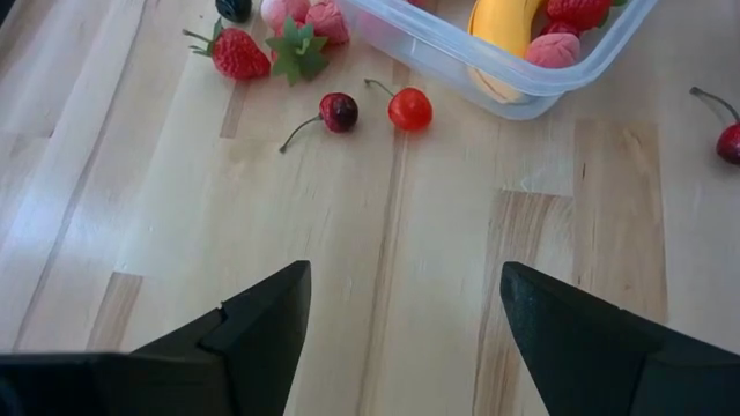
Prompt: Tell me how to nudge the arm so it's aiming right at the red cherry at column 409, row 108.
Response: 1.0cm to the right, then 3.8cm up

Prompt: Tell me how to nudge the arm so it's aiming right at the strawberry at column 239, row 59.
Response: 9.6cm to the left, then 6.5cm up

